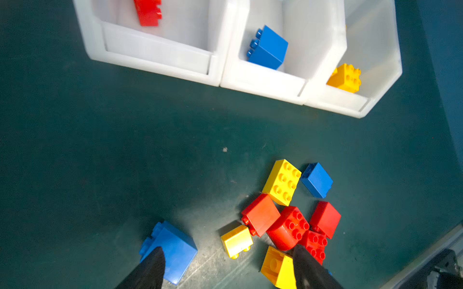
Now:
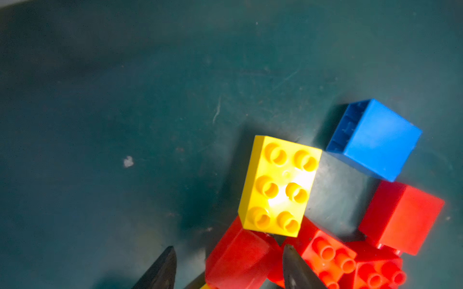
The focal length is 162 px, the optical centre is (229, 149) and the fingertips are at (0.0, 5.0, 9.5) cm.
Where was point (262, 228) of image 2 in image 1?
[277, 196]
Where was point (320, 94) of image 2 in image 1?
[299, 156]
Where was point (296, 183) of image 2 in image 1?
[292, 181]
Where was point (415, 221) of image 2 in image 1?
[330, 220]
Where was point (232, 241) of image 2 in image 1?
[263, 198]
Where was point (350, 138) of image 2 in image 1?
[310, 174]
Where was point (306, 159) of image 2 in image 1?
[296, 173]
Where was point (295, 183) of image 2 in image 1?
[292, 181]
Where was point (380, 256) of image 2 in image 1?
[317, 232]
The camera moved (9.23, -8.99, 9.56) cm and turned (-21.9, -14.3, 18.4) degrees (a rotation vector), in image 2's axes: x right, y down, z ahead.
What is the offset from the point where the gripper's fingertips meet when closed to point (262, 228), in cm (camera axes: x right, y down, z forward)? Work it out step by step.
Match in image 1: (277, 196)
Lens distortion: small
With the camera's turn undone = (277, 196) rotated by (21.9, 14.3, -18.4) degrees = (328, 109)
Parallax in y = 109 - 228 = -119 px
Pixels from centre = 109 - 149 = -40 px
Depth = (focal length * move down - pixels from centre * move ahead) / parallax = (162 * (-8.99) - (-40) * 9.56) / (-119) = (-1456.38 - (-382.4)) / (-119) = -1073.98 / (-119) = 9.0 cm
Right of the camera: about 1.9 cm
Down from the camera: about 4.1 cm
Offset = (right, down, depth) - fingertips = (1.9, 4.1, 9.0) - (0.0, 5.0, 9.5) = (1.9, -0.9, -0.5) cm
Between the fingers? maybe
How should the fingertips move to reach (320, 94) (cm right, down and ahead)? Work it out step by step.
Match in image 1: (299, 156)
Lens distortion: small, but non-square pixels can throw off triangulation
Estimated depth: about 10.0 cm
Right of the camera: about 5.6 cm
Down from the camera: about -3.2 cm
Offset = (right, down, depth) - fingertips = (5.6, -3.2, 10.0) - (0.0, 5.0, 9.5) = (5.6, -8.2, 0.5) cm
Between the fingers? no
